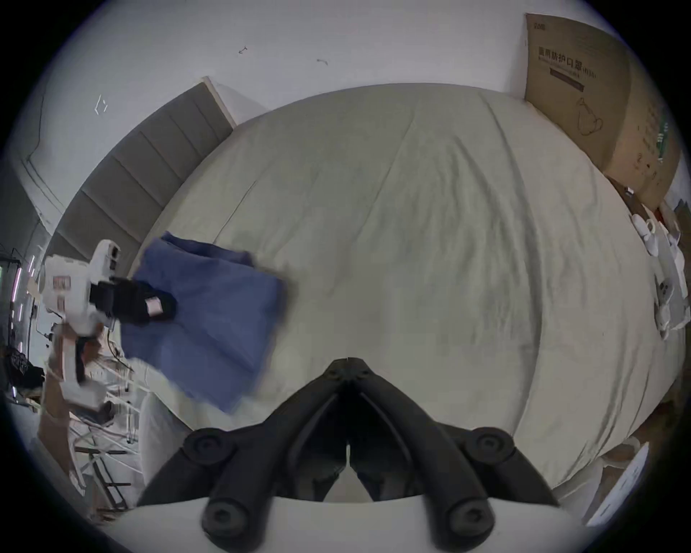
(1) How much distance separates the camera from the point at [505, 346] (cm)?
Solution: 14.4
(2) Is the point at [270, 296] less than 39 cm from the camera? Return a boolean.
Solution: True
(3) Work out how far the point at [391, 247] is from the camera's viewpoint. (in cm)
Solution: 22.0
